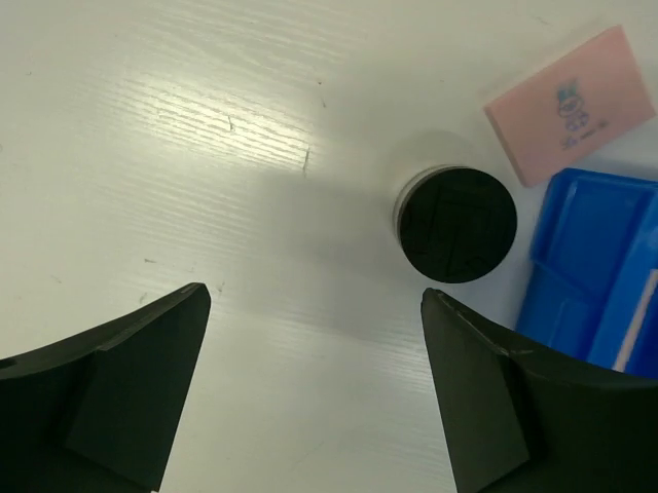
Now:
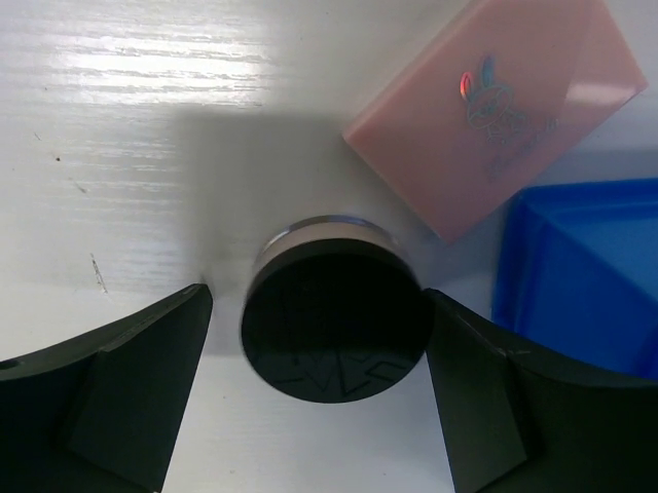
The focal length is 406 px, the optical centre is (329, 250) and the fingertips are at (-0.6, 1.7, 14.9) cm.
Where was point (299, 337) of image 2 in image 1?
[435, 220]
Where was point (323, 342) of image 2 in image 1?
[448, 228]
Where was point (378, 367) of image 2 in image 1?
[474, 260]
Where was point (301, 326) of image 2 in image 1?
[439, 212]
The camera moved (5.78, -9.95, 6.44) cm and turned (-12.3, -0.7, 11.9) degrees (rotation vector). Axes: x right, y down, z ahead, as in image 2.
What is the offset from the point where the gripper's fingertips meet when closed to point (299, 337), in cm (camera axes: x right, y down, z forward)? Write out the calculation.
Same point in image 1: (435, 220)
Lens distortion: small
With the camera's turn undone = (435, 220) rotated by (12.3, 0.7, -11.9) degrees = (427, 107)
Disparity in y = 107 - 337 = -230 px
Pixels from centre = 107 - 250 = -143 px
Depth = (focal length * move down - pixels from centre * move ahead) / disparity = (406 * (-9.95) - (-143) * 6.44) / (-230) = (-4039.7 - (-920.92)) / (-230) = -3118.78 / (-230) = 13.6 cm
Right of the camera = (x - centre x) * depth / focal length = (299 - 329) * 13.6 / 406 = -1.0 cm
Down from the camera = (y - centre y) * depth / focal length = (337 - 250) * 13.6 / 406 = 2.9 cm
From the fingertips = (right, down, depth) - fingertips = (-1.0, 2.9, 13.6) - (-0.6, 1.7, 14.9) = (-0.4, 1.2, -1.3) cm
Would closing now pinch that exact spot? yes
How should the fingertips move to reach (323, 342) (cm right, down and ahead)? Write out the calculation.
Same point in image 1: (448, 228)
Lens distortion: small
With the camera's turn undone = (448, 228) rotated by (12.3, 0.7, -11.9) degrees = (442, 112)
Disparity in y = 112 - 342 = -230 px
Pixels from centre = 112 - 250 = -138 px
Depth = (focal length * move down - pixels from centre * move ahead) / disparity = (406 * (-9.95) - (-138) * 6.44) / (-230) = (-4039.7 - (-888.72)) / (-230) = -3150.98 / (-230) = 13.7 cm
Right of the camera = (x - centre x) * depth / focal length = (323 - 329) * 13.7 / 406 = -0.2 cm
Down from the camera = (y - centre y) * depth / focal length = (342 - 250) * 13.7 / 406 = 3.1 cm
From the fingertips = (right, down, depth) - fingertips = (-0.2, 3.1, 13.7) - (-0.6, 1.7, 14.9) = (0.4, 1.4, -1.2) cm
Would closing now pinch that exact spot? yes
